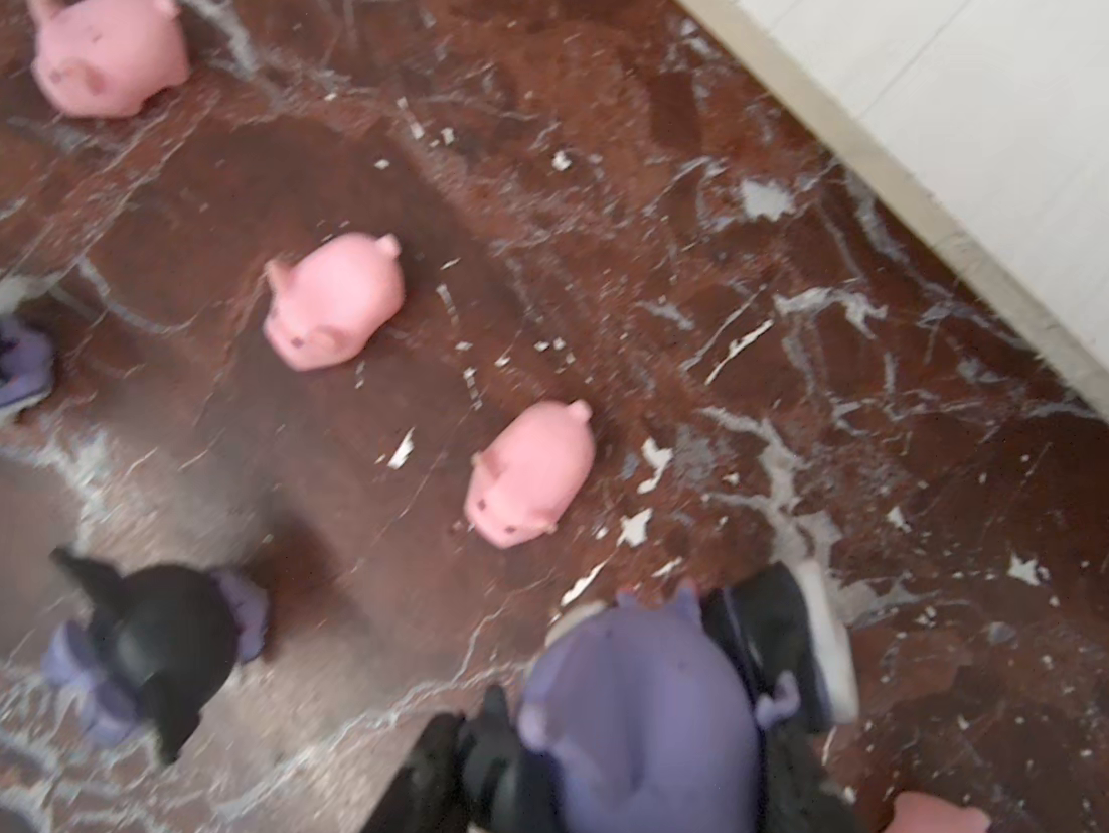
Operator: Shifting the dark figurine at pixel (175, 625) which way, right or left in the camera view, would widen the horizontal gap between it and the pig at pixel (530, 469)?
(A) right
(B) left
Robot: B
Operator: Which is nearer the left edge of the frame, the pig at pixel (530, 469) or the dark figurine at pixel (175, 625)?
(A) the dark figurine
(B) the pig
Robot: A
